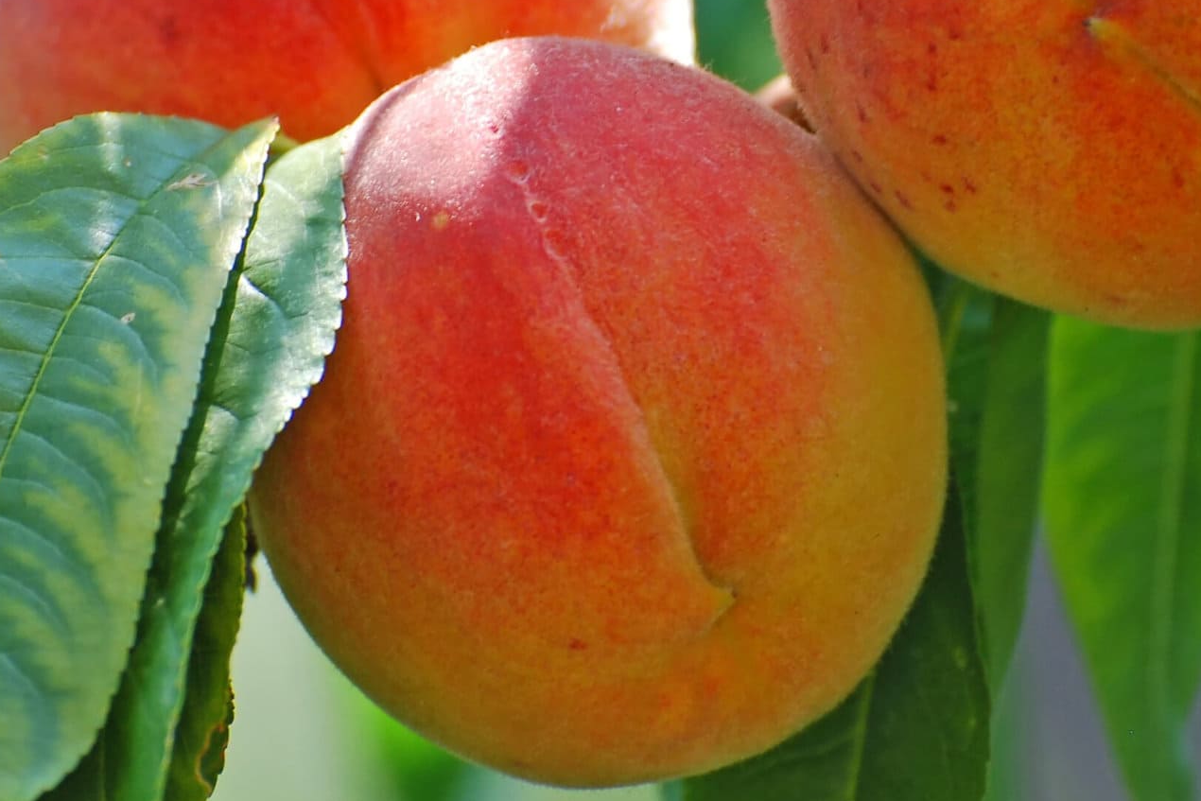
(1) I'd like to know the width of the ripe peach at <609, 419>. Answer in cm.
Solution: 7.3
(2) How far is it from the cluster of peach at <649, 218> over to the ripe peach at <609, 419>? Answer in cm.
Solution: 2.1
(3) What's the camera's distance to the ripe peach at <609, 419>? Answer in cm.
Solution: 31.5
